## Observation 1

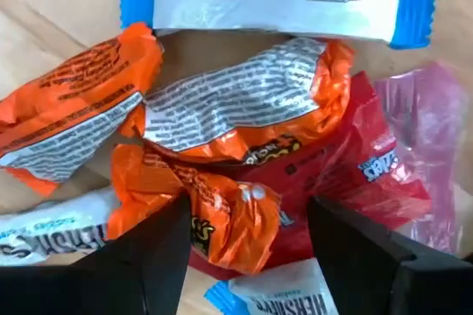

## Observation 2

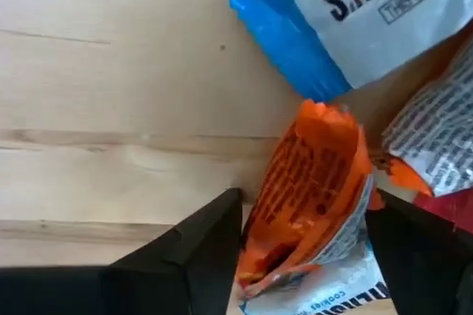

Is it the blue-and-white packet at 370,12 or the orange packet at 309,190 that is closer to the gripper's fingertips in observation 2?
the orange packet
